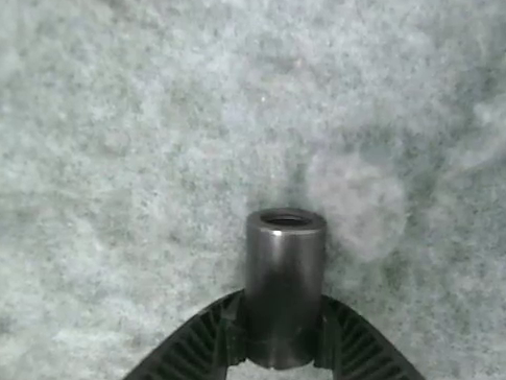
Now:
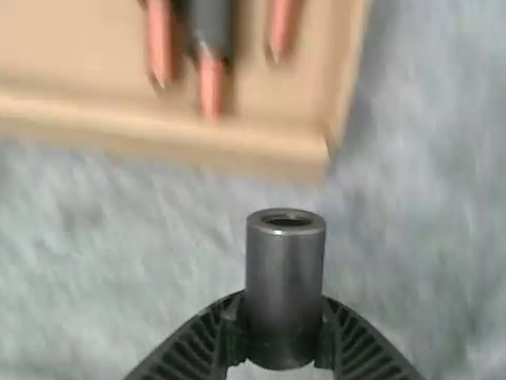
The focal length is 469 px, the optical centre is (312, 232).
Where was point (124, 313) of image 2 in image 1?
[17, 125]
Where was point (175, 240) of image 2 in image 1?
[60, 15]
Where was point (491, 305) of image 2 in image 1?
out of view
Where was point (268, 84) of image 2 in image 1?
out of view
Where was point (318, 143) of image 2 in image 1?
out of view
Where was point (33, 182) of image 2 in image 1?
out of view
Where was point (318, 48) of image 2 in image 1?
out of view
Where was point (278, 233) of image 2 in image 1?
moved
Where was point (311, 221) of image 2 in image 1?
on the gripper
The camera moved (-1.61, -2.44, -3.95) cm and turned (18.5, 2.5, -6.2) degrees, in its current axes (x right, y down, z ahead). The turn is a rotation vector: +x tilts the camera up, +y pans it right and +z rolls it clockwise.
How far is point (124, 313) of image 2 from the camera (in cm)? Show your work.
Match in image 1: (17, 125)
Lens distortion: small
Corrected for the turn = (17, 125) rotated by (-18.5, -2.5, 6.2) degrees = (3, 245)
Parallax in x = 3 − 124 = -121 px
Pixels from centre = 3 − 312 = -309 px
Depth = (focal length × move right − pixels from centre × move ahead) / parallax = (469 × (-1.61) − (-309) × (-3.95)) / (-121) = (-755.09 − 1220.55) / (-121) = -1975.64 / (-121) = 16.3 cm
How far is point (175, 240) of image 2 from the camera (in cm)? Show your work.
Match in image 1: (60, 15)
Lens distortion: small
Corrected for the turn = (60, 15) rotated by (-18.5, -2.5, 6.2) degrees = (74, 153)
Parallax in x = 74 − 175 = -101 px
Pixels from centre = 74 − 312 = -238 px
Depth = (focal length × move right − pixels from centre × move ahead) / parallax = (469 × (-1.61) − (-238) × (-3.95)) / (-101) = (-755.09 − 940.1) / (-101) = -1695.19 / (-101) = 16.8 cm
